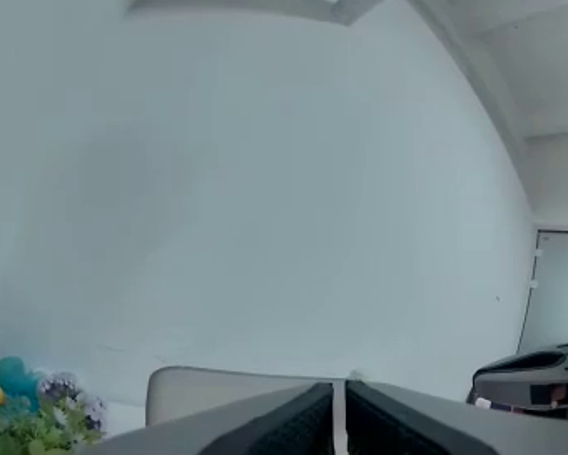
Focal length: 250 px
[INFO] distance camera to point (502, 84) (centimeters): 151.3
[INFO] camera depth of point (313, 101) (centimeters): 70.4
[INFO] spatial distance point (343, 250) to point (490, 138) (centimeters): 157.0
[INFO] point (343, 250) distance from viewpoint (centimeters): 73.6
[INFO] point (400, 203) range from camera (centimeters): 86.2
